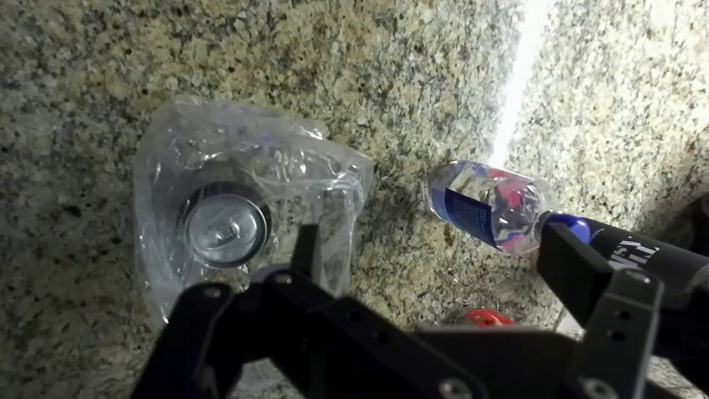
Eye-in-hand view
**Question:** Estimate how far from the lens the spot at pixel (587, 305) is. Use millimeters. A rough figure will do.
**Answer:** 130mm

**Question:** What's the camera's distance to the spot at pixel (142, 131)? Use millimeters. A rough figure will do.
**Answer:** 353mm

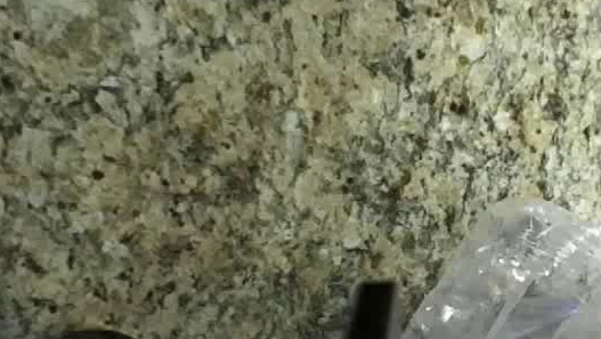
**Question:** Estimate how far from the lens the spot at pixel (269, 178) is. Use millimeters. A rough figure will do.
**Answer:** 454mm

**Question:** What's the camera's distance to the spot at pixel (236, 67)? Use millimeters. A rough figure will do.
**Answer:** 438mm

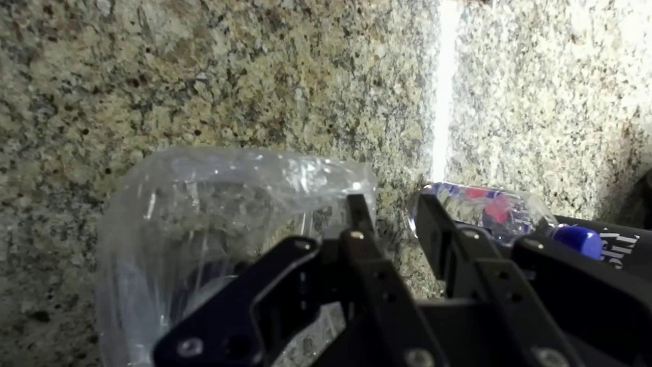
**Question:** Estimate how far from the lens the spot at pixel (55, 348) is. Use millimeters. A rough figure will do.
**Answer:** 289mm

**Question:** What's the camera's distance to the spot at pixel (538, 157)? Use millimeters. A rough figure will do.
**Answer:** 502mm

